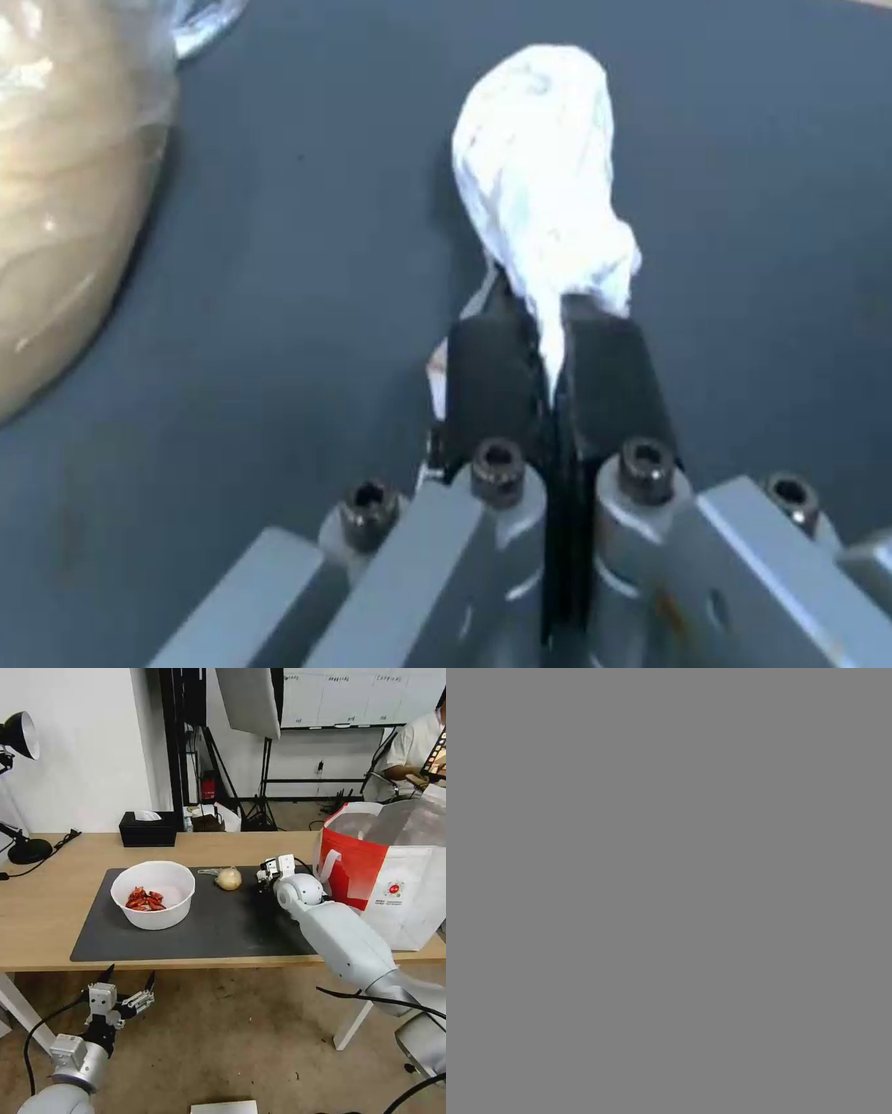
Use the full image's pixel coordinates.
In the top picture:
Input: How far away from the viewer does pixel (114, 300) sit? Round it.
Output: 13cm.
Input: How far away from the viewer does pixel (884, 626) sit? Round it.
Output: 6cm.
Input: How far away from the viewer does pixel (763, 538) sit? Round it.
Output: 7cm.
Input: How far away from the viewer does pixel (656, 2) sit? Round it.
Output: 16cm.
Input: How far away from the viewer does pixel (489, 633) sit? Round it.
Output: 9cm.
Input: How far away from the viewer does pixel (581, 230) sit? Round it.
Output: 12cm.
